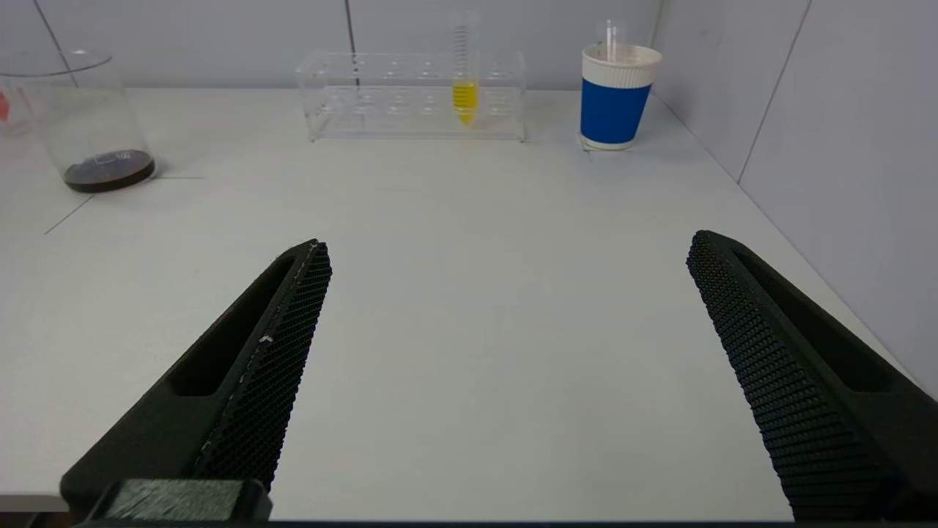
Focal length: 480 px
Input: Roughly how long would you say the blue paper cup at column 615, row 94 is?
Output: 0.101 m
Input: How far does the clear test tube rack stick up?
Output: 0.054 m
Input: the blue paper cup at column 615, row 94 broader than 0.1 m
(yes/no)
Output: no
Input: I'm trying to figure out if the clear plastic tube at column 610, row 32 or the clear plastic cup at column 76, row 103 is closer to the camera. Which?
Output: the clear plastic cup
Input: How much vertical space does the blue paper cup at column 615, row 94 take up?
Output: 0.090 m
